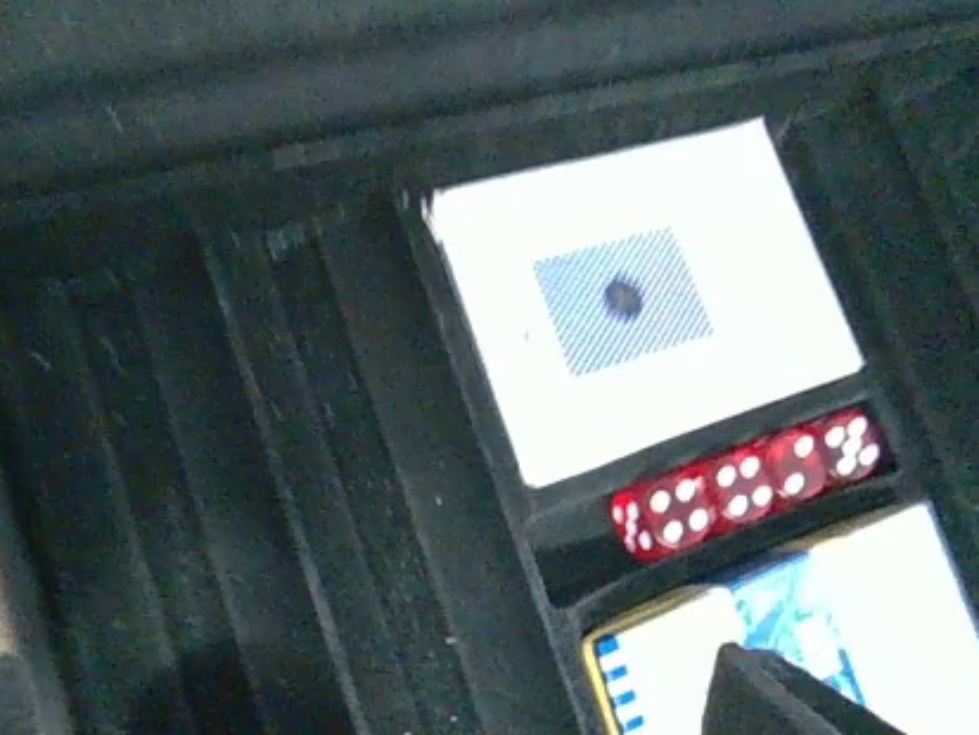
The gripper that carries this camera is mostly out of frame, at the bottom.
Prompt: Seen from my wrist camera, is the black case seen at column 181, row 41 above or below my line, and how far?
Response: Target offset 0.054 m up.

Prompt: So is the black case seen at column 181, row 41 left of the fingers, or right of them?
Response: Left!

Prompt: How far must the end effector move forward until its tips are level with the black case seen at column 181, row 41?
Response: That'd be 0.113 m.

